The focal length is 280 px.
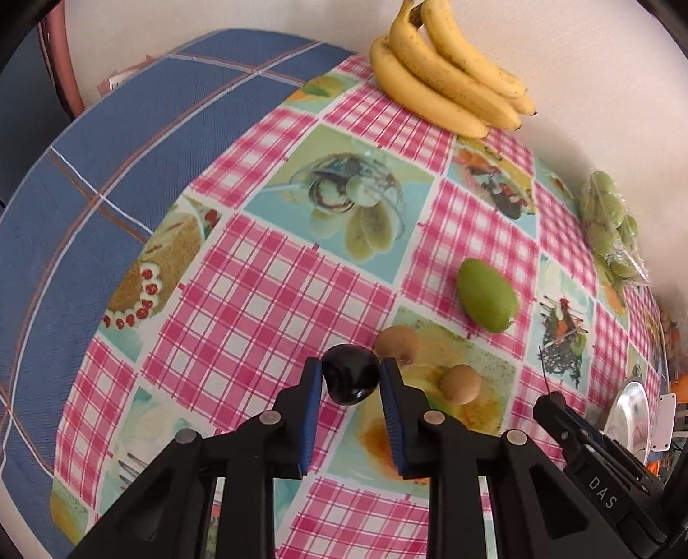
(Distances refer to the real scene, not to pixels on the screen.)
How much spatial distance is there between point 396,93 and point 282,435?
322 mm

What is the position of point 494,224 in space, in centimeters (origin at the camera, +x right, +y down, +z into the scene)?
(13.8, -5.2, 22.6)

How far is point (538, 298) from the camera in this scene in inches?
8.31

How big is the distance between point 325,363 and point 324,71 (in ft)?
1.110

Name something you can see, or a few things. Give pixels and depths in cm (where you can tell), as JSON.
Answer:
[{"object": "dark stemless cherry", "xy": [350, 382], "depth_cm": 11.5}, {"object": "blue cloth", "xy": [101, 166]}]

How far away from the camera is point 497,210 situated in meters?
0.234

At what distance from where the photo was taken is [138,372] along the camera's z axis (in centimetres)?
12.8

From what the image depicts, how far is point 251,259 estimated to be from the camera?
0.170 meters

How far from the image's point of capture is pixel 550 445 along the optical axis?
0.530 feet

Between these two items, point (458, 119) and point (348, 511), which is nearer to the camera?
point (348, 511)

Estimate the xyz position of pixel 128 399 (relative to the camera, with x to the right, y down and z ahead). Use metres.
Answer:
(-0.134, 0.071, 0.120)

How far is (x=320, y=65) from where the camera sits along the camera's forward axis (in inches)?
11.07

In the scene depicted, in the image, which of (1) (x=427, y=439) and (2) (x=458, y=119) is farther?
(2) (x=458, y=119)

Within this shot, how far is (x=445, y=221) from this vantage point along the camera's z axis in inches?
8.44

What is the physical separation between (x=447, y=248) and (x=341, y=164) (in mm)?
108

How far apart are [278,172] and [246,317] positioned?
0.114 meters

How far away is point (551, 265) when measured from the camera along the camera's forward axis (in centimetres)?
23.0

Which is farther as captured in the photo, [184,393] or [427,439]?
[184,393]
